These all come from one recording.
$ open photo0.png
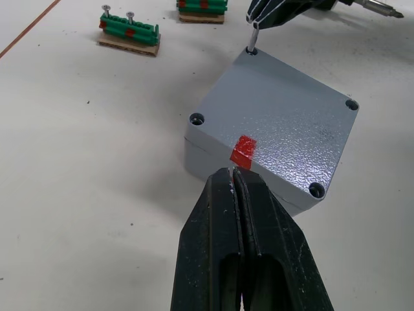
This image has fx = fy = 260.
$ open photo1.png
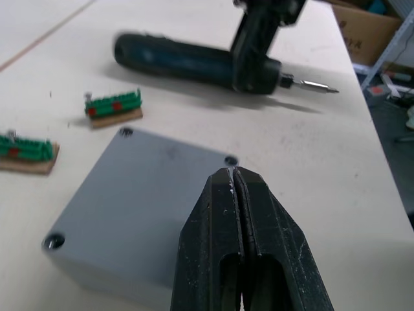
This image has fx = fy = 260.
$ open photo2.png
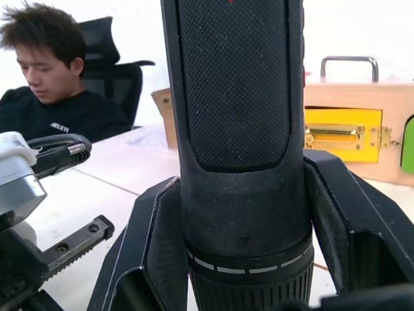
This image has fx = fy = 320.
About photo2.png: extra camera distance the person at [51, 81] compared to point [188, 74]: 0.869 metres
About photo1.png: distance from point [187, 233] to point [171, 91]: 0.224 metres
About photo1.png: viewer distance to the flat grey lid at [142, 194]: 0.124 metres
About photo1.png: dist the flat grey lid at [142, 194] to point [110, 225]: 0.020 metres
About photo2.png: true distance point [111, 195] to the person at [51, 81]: 0.687 metres
